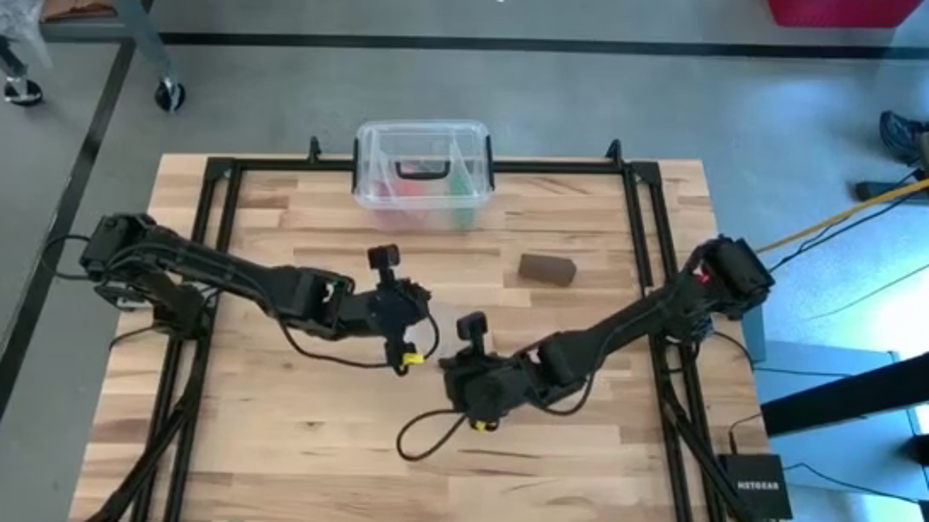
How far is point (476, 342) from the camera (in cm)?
84.1
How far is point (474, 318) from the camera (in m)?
0.84
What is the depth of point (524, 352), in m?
0.76
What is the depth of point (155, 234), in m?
0.66
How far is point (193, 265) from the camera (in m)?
0.66
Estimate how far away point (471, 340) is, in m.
0.83
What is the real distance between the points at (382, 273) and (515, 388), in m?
0.26
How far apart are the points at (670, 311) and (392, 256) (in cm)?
38.3
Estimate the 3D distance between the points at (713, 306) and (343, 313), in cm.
46.3
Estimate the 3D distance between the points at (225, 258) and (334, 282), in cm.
14.1
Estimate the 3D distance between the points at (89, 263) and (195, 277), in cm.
13.8
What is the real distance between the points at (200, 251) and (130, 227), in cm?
11.0
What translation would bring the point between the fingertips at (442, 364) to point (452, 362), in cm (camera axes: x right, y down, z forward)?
1.6, -1.1, -3.8
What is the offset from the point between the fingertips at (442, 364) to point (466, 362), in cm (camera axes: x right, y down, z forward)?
3.6, -1.8, -7.3
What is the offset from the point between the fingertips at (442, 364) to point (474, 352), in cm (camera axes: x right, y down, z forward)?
5.0, -3.3, -6.8
